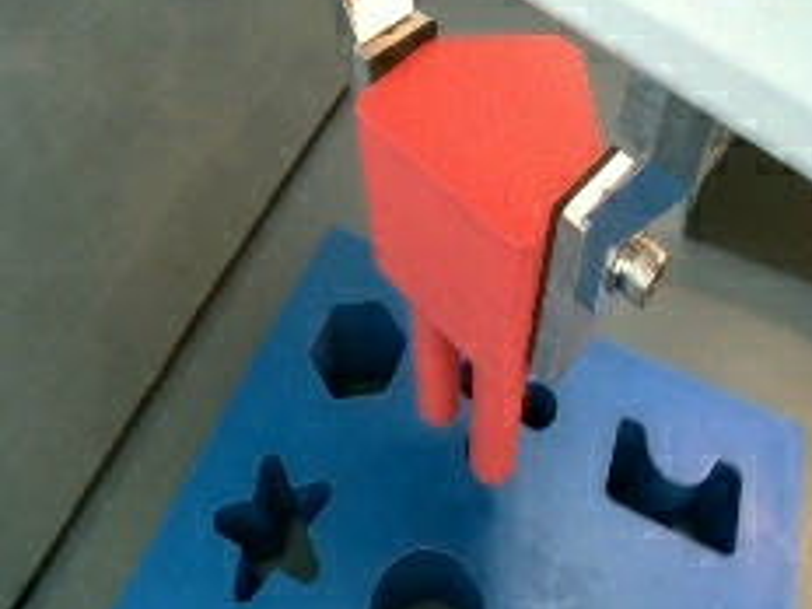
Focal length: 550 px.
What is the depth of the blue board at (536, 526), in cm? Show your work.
True span ≈ 24.6 cm
Opposite edges: (162, 526), (796, 526)
Span in the image = 796 - 162 = 634 px
Distance = focal length × true span / span in the image = 550 × 24.6 / 634 = 21.3 cm
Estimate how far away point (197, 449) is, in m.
0.282
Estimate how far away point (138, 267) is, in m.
0.290
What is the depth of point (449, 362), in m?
0.185
